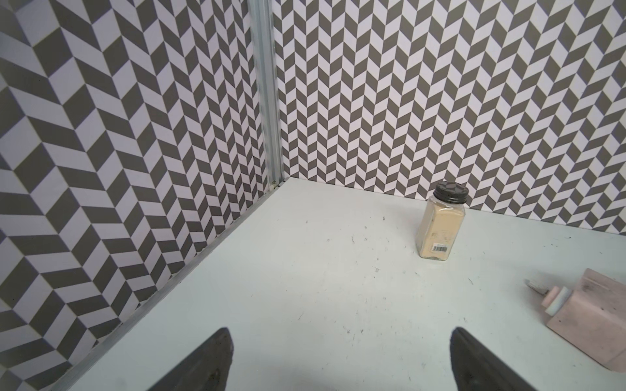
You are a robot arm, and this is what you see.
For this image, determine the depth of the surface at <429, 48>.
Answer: The camera is separated from the surface at <429, 48> by 38.9 cm.
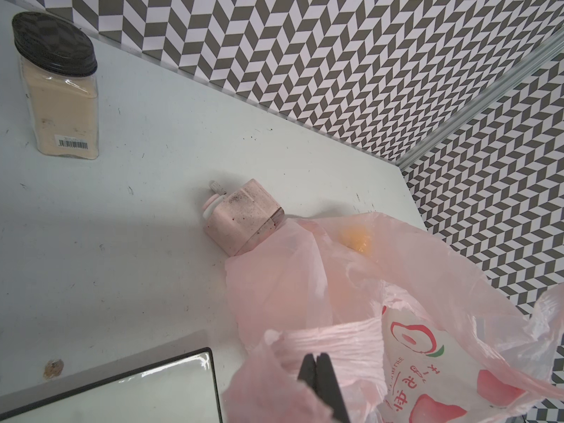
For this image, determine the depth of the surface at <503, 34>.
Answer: The camera is separated from the surface at <503, 34> by 49.1 cm.
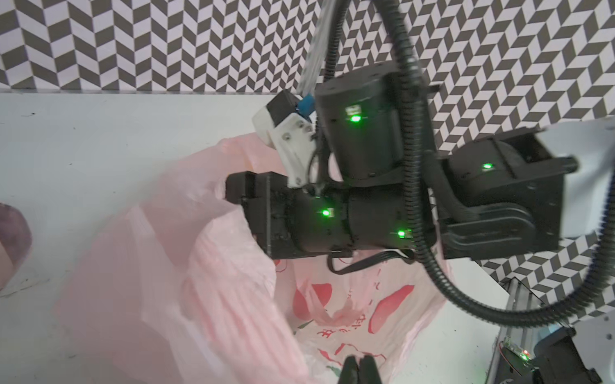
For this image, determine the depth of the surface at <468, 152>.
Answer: The camera is separated from the surface at <468, 152> by 17.7 cm.
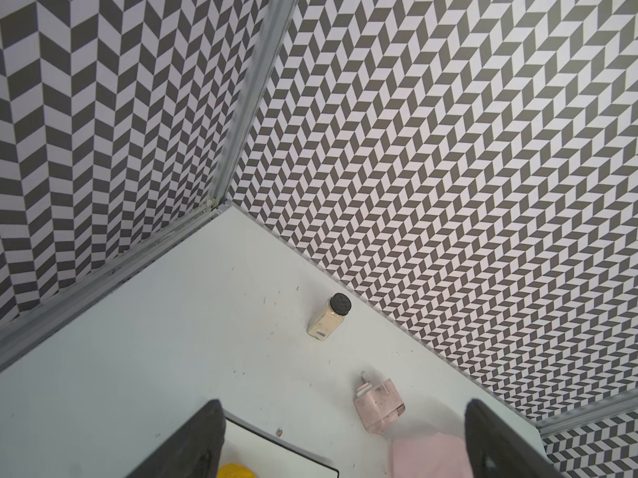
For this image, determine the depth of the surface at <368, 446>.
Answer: The camera is separated from the surface at <368, 446> by 45.7 cm.
